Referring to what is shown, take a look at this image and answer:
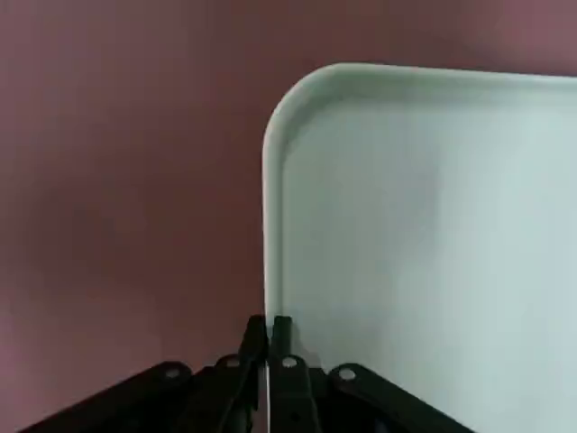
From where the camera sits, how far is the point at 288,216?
0.557 ft

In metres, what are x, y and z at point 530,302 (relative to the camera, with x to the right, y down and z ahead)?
(0.147, 0.050, 0.212)

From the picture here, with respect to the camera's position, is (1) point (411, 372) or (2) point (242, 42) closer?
(2) point (242, 42)

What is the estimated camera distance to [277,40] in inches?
6.45

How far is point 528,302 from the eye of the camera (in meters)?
0.211

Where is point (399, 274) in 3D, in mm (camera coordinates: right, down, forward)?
(58, 28, 184)

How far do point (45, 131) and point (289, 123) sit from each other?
109 millimetres

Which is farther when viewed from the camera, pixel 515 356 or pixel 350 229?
pixel 515 356

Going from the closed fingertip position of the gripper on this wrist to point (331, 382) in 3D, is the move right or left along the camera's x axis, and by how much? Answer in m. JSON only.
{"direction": "right", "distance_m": 0.021}

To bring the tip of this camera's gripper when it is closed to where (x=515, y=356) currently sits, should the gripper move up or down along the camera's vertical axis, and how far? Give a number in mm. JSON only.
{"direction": "down", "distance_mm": 33}

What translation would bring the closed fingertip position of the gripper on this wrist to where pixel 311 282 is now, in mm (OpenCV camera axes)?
(19, -20, 19)

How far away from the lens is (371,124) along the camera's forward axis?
6.59 inches

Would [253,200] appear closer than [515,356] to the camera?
Yes

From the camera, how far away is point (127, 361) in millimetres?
190

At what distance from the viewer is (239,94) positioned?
16.7cm

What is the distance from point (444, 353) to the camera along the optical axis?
0.642 ft

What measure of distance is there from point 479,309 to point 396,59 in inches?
5.78

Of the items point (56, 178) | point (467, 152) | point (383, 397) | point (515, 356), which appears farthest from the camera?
point (515, 356)

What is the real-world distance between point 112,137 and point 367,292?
0.145 m

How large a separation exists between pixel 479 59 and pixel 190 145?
0.158 meters

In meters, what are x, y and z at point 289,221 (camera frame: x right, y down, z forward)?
(0.000, 0.000, 0.170)

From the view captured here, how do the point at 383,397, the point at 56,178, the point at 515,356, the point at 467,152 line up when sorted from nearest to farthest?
the point at 383,397 → the point at 56,178 → the point at 467,152 → the point at 515,356

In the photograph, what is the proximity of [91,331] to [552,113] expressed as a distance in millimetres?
279

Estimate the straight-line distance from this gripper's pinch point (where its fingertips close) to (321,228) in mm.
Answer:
56

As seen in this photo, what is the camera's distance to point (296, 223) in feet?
0.562

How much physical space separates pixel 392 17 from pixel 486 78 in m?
0.058

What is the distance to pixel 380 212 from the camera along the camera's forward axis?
0.179m
